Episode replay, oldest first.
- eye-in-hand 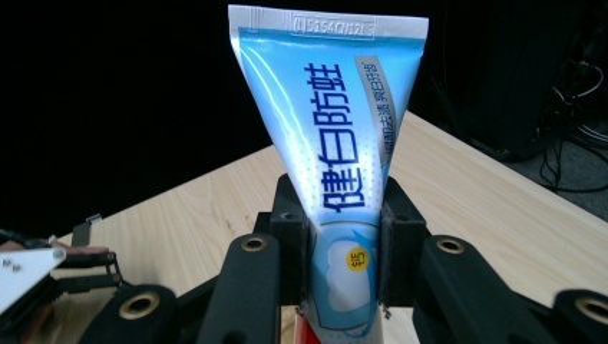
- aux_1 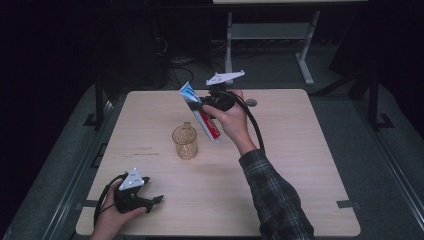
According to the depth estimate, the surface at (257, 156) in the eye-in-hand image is 48.4 cm from the camera.
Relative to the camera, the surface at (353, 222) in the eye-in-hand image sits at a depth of 8.0 cm.
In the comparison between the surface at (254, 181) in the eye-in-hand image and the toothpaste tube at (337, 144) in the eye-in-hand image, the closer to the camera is the toothpaste tube at (337, 144) in the eye-in-hand image.
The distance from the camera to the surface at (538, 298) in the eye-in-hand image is 27.2 cm.
